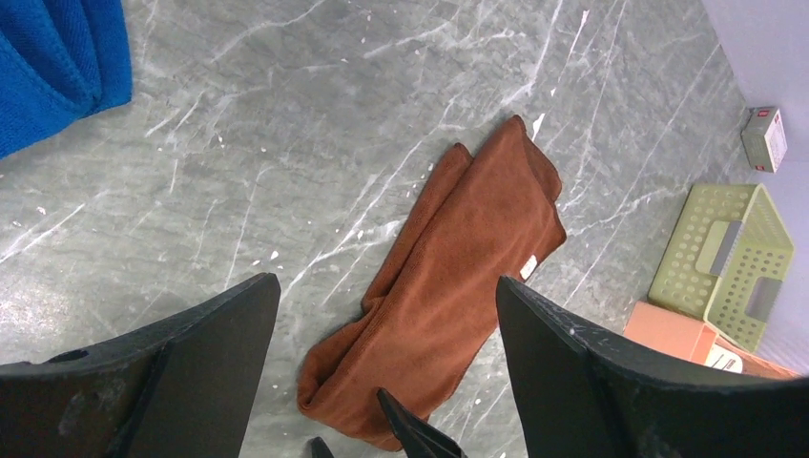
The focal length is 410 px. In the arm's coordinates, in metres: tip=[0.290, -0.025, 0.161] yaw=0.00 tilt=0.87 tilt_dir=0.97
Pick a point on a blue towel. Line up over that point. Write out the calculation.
Blue towel: pixel (66, 66)
Going straight down, the gripper lands at: (264, 217)
Gap right in the image ≈ -0.093 m
Gap up in the image ≈ 0.081 m
Image right, in the arm's axes = (cos(yaw), sin(yaw)) = (cos(0.00), sin(0.00)) = (1.000, 0.000)
Image up, in the arm's axes = (-sin(yaw), cos(yaw)) = (0.000, 1.000)
Move = gap right × image right + gap up × image up = -0.093 × (1.000, 0.000) + 0.081 × (0.000, 1.000) = (-0.093, 0.081) m
Target = tip + move = (0.290, -0.025) + (-0.093, 0.081) = (0.197, 0.056) m
Distance to move = √((-0.093)² + 0.081²) = 0.123 m
Already lined up (within 0.02 m)? 0.123 ≥ 0.02, so no
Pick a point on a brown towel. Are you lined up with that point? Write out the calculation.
Brown towel: pixel (481, 224)
Going straight down, the gripper lands at: (264, 217)
Gap right in the image ≈ 0.181 m
Gap up in the image ≈ -0.020 m
Image right, in the arm's axes = (cos(yaw), sin(yaw)) = (cos(0.00), sin(0.00)) = (1.000, 0.000)
Image up, in the arm's axes = (-sin(yaw), cos(yaw)) = (0.000, 1.000)
Move = gap right × image right + gap up × image up = 0.181 × (1.000, 0.000) + (-0.020) × (0.000, 1.000) = (0.181, -0.020) m
Target = tip + move = (0.290, -0.025) + (0.181, -0.020) = (0.471, -0.045) m
Distance to move = √(0.181² + (-0.020)²) = 0.182 m
Lined up (within 0.02 m)? 0.182 ≥ 0.02, so no
